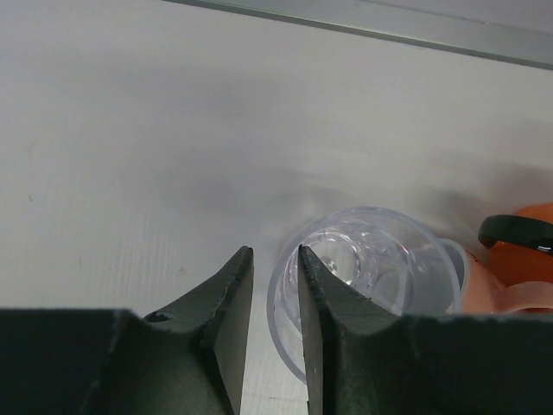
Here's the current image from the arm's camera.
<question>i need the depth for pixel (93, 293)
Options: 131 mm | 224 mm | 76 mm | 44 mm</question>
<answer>224 mm</answer>
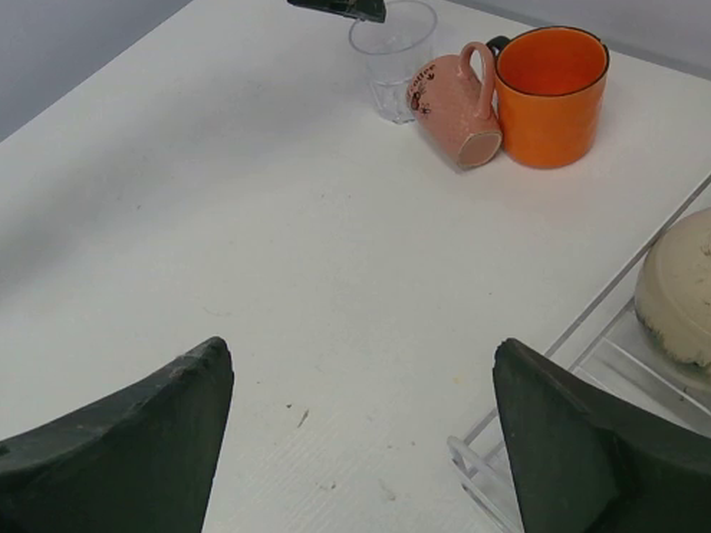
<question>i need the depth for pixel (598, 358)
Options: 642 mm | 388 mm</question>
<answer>388 mm</answer>
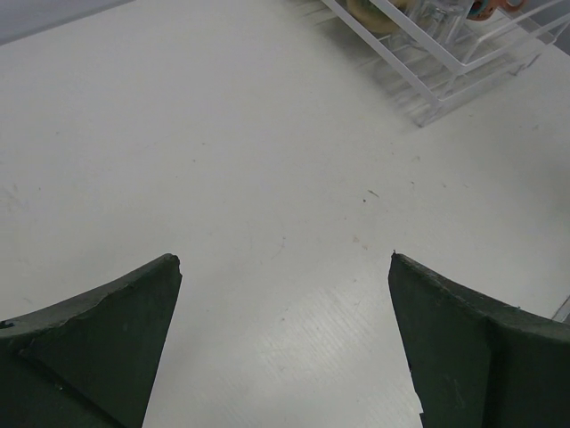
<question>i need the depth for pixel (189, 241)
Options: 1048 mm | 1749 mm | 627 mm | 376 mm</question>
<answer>376 mm</answer>
